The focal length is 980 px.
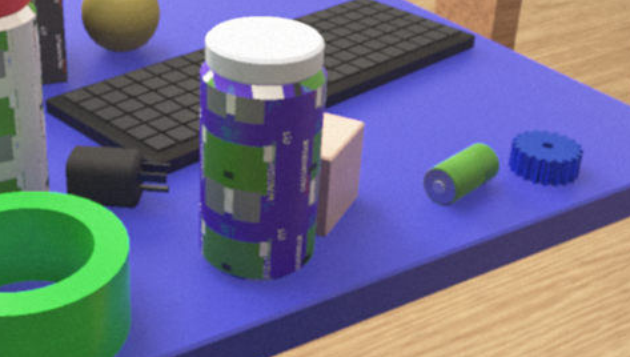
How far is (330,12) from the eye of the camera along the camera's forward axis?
0.894 meters

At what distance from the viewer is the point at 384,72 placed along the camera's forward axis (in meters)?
0.791

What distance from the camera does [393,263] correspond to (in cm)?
58.1

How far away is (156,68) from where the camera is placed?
2.497ft

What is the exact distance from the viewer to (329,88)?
75.4cm

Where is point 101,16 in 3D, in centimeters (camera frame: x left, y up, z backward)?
(17.3, 13.1, -78.6)

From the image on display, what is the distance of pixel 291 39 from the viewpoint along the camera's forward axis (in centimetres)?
51.1

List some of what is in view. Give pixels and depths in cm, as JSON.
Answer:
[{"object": "ball", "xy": [120, 12], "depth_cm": 78.4}, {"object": "gear", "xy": [545, 157], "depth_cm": 66.7}]

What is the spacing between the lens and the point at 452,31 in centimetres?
86.6

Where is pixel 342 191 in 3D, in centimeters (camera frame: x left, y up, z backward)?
(-1.7, -0.8, -60.8)

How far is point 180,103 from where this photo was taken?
27.96 inches
